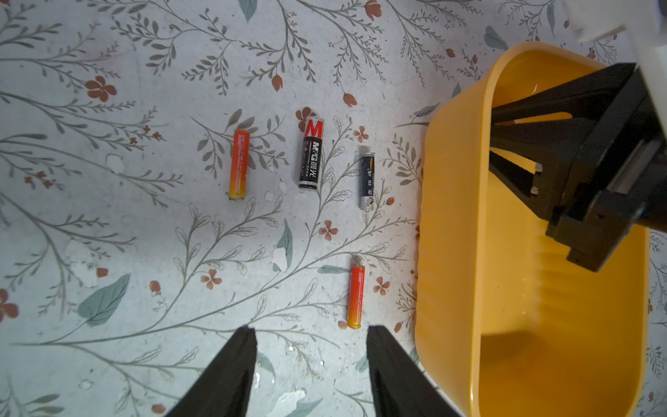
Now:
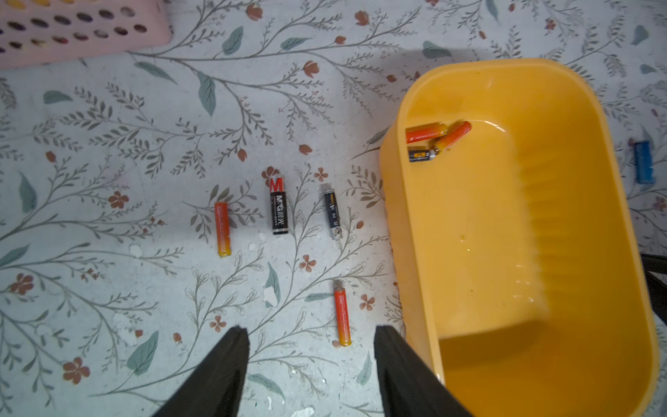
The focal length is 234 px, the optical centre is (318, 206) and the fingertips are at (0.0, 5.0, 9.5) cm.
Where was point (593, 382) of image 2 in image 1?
[580, 397]
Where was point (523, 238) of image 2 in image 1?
[532, 251]
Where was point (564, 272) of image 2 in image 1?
[564, 290]
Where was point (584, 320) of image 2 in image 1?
[573, 338]
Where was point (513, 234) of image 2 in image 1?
[526, 246]
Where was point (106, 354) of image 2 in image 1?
[48, 292]
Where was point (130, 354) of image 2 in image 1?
[84, 297]
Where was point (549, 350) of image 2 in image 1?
[534, 361]
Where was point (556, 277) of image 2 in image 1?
[555, 293]
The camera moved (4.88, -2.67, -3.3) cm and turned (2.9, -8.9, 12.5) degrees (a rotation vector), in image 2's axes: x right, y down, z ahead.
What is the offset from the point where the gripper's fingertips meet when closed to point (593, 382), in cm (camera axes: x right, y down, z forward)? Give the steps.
In image 1: (580, 397)
Lens distortion: small
With the camera's turn undone = (580, 397) rotated by (-2.9, 8.9, -12.5) degrees = (749, 384)
Parallax in x = 749 - 593 = 156 px
Pixels from centre = 749 - 318 = 431 px
Depth = (focal length * move right - pixels from centre * move ahead) / parallax = (234 * 4.88 - 431 * (-3.3)) / 156 = (1141.92 - (-1422.3)) / 156 = 2564.22 / 156 = 16.4 cm
Right of the camera ≈ 19.3 cm
Down from the camera ≈ 11.5 cm
Offset = (right, down, depth) - fingertips = (19.3, 11.5, 16.4) - (0.0, 5.0, 9.5) = (19.3, 6.5, 6.9) cm
Would closing now pinch that exact spot? no
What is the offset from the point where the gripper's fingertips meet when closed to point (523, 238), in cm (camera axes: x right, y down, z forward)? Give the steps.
In image 1: (532, 251)
Lens distortion: small
With the camera's turn undone = (532, 251) rotated by (-2.9, 8.9, -12.5) degrees = (620, 212)
Parallax in x = 620 - 523 = 97 px
Pixels from centre = 620 - 318 = 302 px
Depth = (focal length * move right - pixels from centre * move ahead) / parallax = (234 * 4.88 - 302 * (-3.3)) / 97 = (1141.92 - (-996.6)) / 97 = 2138.52 / 97 = 22.0 cm
Right of the camera ≈ 19.4 cm
Down from the camera ≈ 2.9 cm
Offset = (right, down, depth) - fingertips = (19.4, 2.9, 22.0) - (0.0, 5.0, 9.5) = (19.4, -2.1, 12.5) cm
Would closing now pinch that exact spot? no
